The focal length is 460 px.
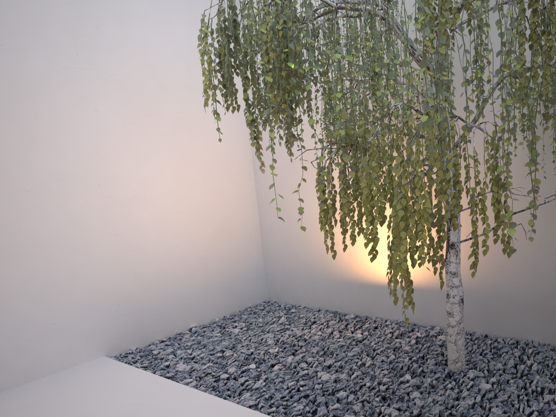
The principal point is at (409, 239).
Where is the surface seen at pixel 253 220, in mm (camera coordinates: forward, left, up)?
(4318, 1453, 176)

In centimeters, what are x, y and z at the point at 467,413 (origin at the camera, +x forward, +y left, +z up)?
(226, -32, -86)

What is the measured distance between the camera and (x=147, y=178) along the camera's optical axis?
137 inches

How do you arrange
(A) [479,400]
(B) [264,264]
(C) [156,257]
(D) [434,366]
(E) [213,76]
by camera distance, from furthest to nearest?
(B) [264,264] > (C) [156,257] > (D) [434,366] > (A) [479,400] > (E) [213,76]

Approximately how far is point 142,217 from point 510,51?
3072 millimetres

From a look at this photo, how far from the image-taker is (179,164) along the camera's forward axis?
3.70 m

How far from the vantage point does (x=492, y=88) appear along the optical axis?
2.10 metres

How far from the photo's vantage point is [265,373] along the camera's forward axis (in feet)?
9.51

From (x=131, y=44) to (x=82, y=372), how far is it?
233 cm

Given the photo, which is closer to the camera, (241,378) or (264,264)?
(241,378)

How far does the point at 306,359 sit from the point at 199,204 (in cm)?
176

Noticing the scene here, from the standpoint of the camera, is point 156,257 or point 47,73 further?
point 156,257

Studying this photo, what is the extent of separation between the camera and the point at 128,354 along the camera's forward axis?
336 cm

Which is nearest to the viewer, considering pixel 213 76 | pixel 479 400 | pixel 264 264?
pixel 213 76

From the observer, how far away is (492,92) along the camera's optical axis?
2102 millimetres

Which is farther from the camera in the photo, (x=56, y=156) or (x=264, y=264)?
(x=264, y=264)

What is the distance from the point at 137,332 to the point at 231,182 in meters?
1.45

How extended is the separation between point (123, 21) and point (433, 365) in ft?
10.8

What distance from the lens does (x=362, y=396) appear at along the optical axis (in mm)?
2523

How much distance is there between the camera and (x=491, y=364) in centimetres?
275

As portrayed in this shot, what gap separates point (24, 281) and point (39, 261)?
0.15 m

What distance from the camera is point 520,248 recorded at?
2986 millimetres

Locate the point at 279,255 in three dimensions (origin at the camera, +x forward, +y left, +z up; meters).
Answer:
(4.30, 1.19, -0.15)
